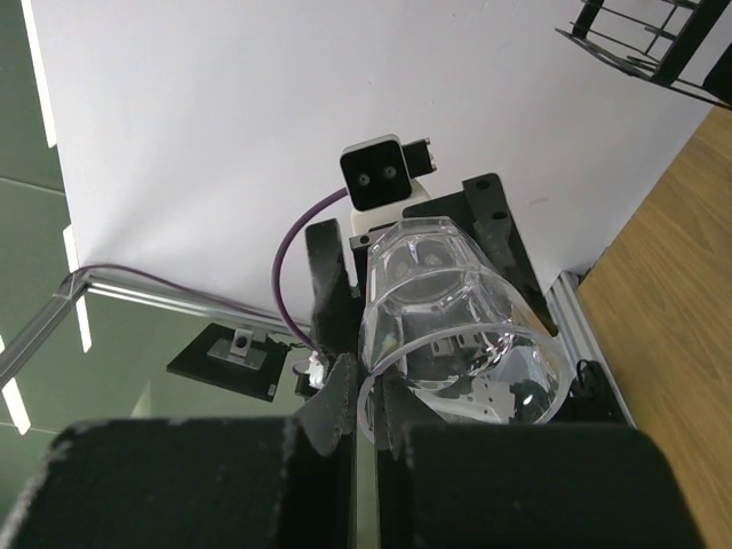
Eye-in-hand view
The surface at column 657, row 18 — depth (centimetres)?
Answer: ~58.6 cm
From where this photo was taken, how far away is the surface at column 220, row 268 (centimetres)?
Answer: ~90.5 cm
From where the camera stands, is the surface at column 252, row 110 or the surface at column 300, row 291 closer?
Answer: The surface at column 252, row 110
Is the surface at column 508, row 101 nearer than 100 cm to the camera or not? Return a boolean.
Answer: True
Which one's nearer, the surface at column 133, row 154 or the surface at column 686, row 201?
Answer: The surface at column 686, row 201
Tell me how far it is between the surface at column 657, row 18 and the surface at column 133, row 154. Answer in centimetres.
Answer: ~81.1 cm
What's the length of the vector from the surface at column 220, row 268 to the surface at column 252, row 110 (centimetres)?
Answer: ~34.5 cm
